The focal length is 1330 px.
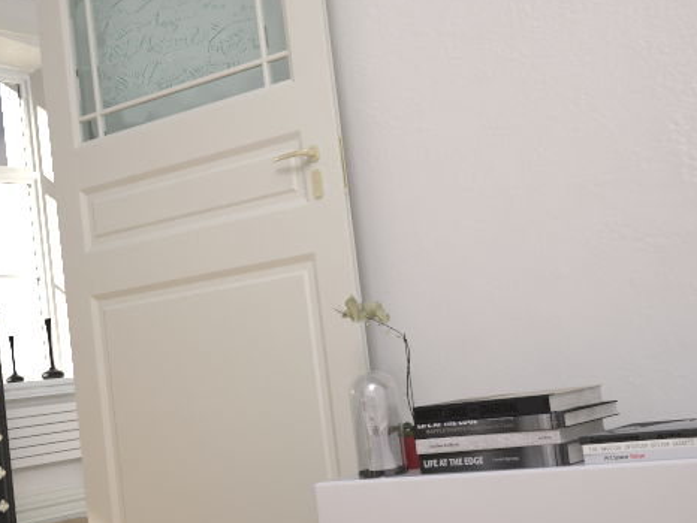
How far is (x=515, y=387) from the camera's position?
10.6 feet

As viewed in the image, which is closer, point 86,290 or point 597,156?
point 597,156

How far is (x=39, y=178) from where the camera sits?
851 centimetres

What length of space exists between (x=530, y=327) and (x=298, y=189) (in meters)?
0.69

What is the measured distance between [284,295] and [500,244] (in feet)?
1.90

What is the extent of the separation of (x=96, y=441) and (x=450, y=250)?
1.27 metres

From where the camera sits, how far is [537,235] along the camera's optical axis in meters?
3.21

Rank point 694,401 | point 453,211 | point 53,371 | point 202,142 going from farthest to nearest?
point 53,371 → point 202,142 → point 453,211 → point 694,401

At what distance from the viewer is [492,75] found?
3.28m

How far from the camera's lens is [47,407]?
25.2 ft

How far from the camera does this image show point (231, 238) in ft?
11.6

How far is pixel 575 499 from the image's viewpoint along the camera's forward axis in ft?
8.53

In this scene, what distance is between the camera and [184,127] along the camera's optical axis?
365 cm

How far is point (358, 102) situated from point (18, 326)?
17.2 feet

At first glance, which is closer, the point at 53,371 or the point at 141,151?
the point at 141,151

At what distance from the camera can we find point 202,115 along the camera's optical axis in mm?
3602

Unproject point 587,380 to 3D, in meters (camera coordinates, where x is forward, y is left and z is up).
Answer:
(3.14, -0.56, -0.28)

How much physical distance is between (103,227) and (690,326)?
1.73m

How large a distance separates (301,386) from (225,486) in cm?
40

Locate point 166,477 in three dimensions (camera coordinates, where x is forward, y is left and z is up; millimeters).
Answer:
(3713, 511, -607)

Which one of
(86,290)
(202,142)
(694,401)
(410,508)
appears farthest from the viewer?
(86,290)

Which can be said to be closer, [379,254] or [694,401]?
[694,401]

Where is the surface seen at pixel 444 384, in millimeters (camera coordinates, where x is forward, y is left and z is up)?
(3348, -243, -311)
